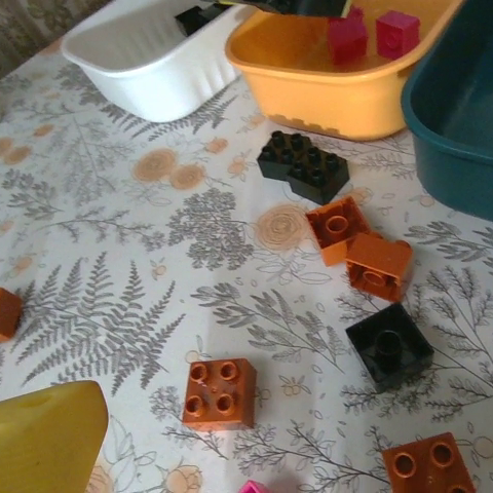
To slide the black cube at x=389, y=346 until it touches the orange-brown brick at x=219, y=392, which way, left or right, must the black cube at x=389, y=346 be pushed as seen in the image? left
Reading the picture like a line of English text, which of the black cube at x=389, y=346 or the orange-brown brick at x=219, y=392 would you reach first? the orange-brown brick
